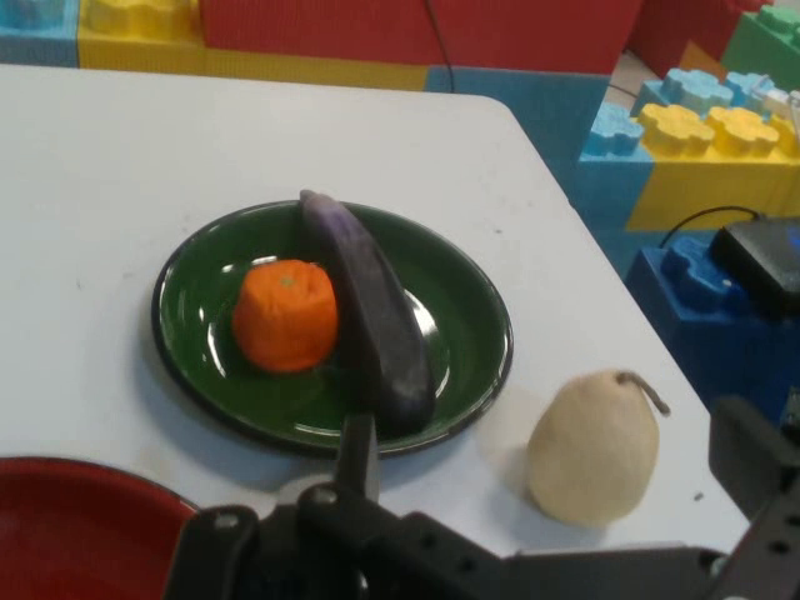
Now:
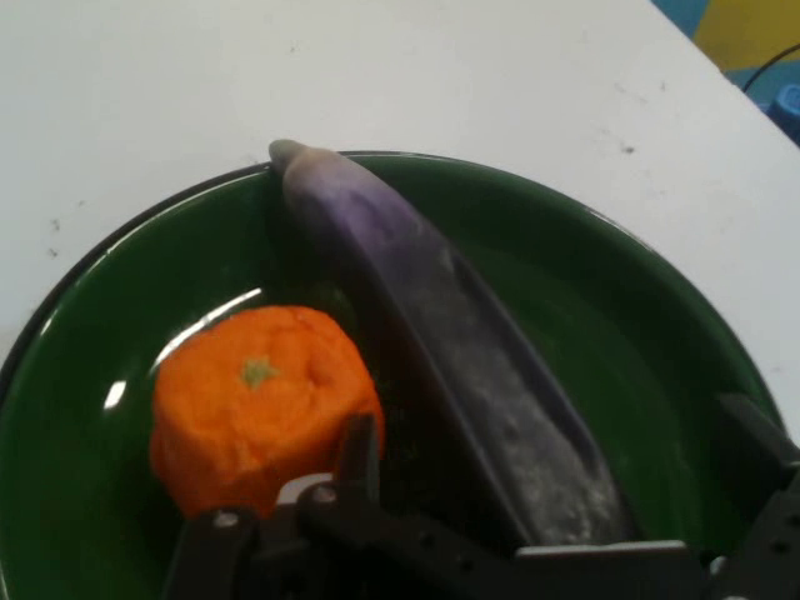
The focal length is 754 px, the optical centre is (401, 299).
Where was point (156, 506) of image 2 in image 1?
[222, 337]
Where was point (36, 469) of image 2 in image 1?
[176, 305]
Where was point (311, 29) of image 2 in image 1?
[333, 143]
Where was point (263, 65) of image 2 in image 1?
[302, 158]
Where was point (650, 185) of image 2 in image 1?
[505, 251]
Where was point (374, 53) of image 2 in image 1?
[366, 161]
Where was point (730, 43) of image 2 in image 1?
[667, 203]
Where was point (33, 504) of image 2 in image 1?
[174, 316]
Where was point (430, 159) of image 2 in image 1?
[379, 212]
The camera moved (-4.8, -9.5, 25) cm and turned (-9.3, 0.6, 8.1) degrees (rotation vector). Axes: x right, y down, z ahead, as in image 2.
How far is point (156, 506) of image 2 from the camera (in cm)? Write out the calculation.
In image 1: (222, 337)
Lens distortion: small
Corrected for the turn = (222, 337) rotated by (9.3, -0.6, -8.1) degrees = (212, 240)
Parallax in y = 240 - 506 = -266 px
Pixels from centre = 240 - 299 = -59 px
Depth = (focal length * move down - pixels from centre * move ahead) / parallax = (754 * (-9.5) - (-59) * 25) / (-266) = (-7163 - (-1475)) / (-266) = -5688 / (-266) = 21.4 cm
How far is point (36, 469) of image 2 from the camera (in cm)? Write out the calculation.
In image 1: (176, 305)
Lens distortion: small
Corrected for the turn = (176, 305) rotated by (9.3, -0.6, -8.1) degrees = (160, 215)
Parallax in y = 215 - 469 = -254 px
Pixels from centre = 215 - 299 = -84 px
Depth = (focal length * move down - pixels from centre * move ahead) / parallax = (754 * (-9.5) - (-84) * 25) / (-254) = (-7163 - (-2100)) / (-254) = -5063 / (-254) = 19.9 cm
